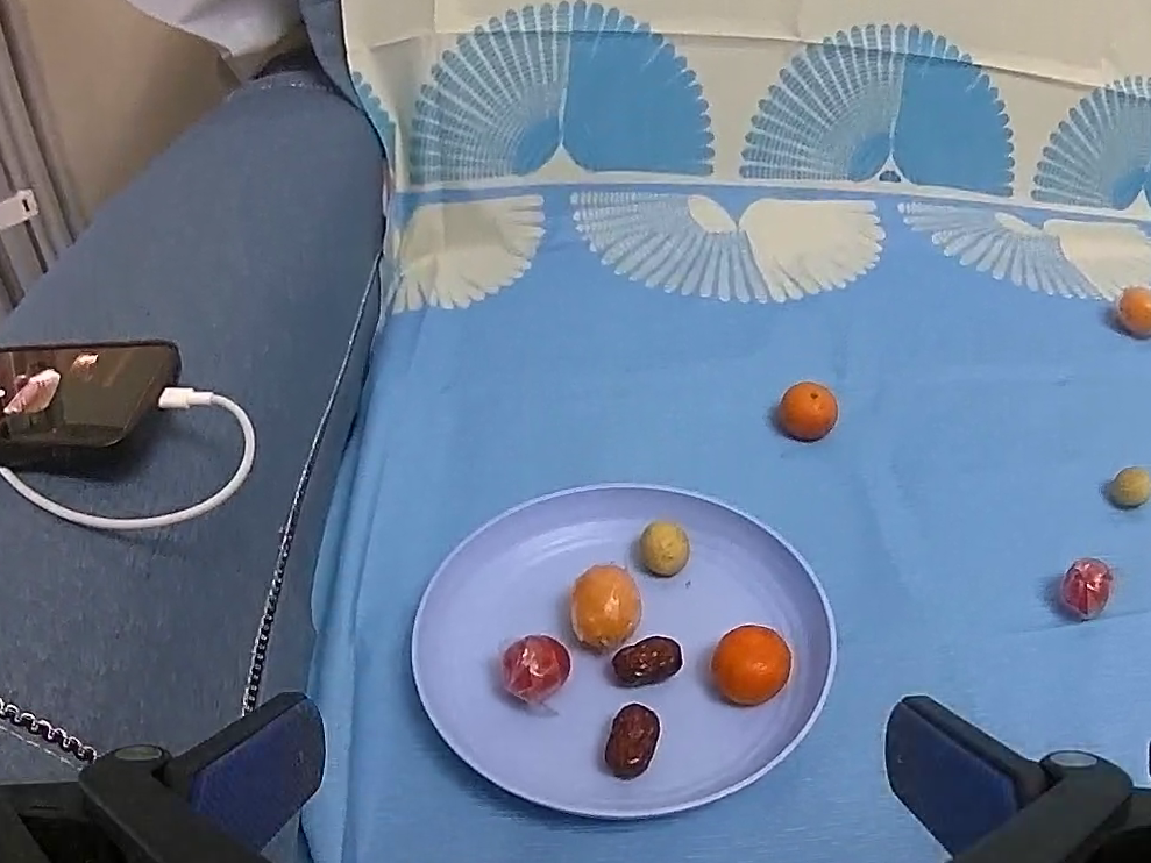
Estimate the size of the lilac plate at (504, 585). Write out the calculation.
Actual size ≈ 20.2 cm
Opposite edges: (412, 651), (835, 651)
Apparent size = 835 - 412 = 423 px
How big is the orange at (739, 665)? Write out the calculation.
Actual size ≈ 3.9 cm
Opposite edges: (710, 665), (791, 665)
Apparent size = 791 - 710 = 81 px
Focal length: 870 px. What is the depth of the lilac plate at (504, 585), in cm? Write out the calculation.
Depth = focal length × actual size / apparent size = 870 × 20.2 / 423 = 41.5 cm
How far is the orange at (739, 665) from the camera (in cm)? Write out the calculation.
Depth = focal length × actual size / apparent size = 870 × 3.9 / 81 = 41.9 cm
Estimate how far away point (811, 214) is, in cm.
74.8
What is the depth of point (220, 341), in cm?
41.2
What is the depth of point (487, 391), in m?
0.60
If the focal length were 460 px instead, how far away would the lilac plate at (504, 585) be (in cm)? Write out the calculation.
Depth = focal length × actual size / apparent size = 460 × 20.2 / 423 = 22.0 cm
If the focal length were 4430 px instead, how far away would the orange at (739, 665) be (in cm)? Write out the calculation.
Depth = focal length × actual size / apparent size = 4430 × 3.9 / 81 = 213.3 cm
